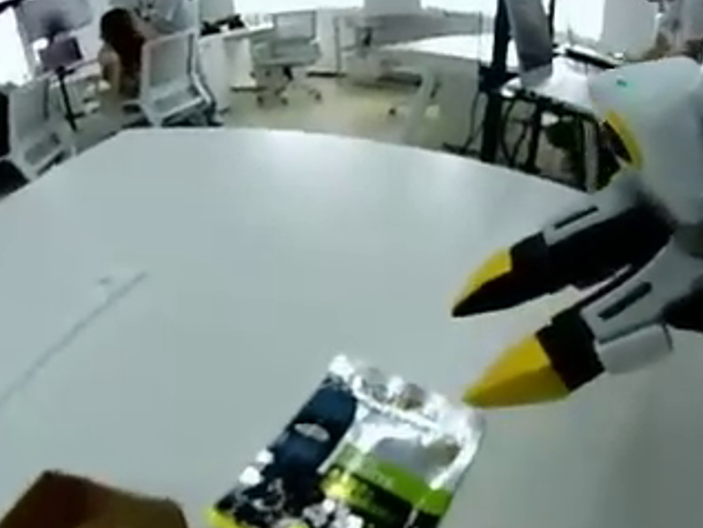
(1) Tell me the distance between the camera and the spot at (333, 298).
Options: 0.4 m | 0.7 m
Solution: 0.4 m
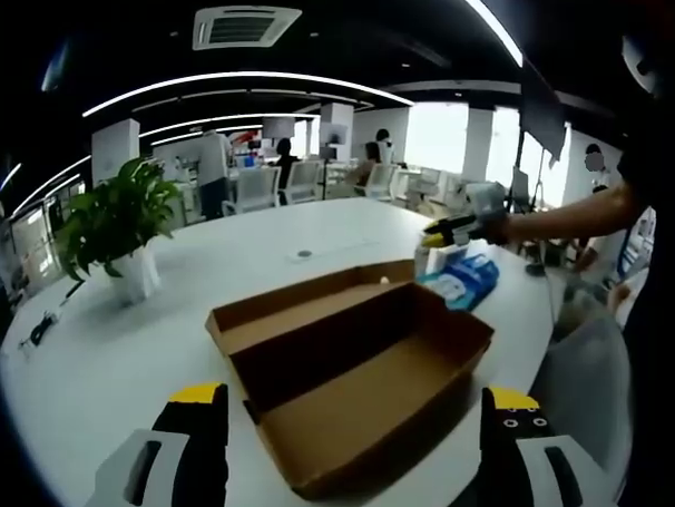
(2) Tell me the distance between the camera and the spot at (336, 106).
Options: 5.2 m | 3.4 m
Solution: 5.2 m
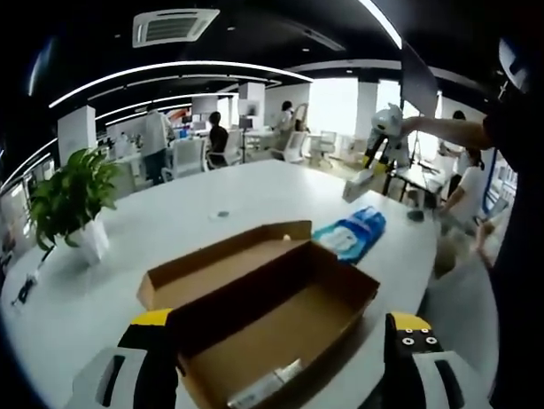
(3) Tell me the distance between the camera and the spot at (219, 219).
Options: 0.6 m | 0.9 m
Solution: 0.6 m
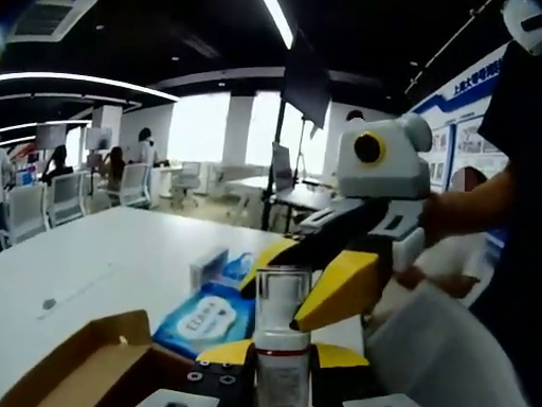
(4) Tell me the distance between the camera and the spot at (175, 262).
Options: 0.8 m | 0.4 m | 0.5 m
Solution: 0.5 m
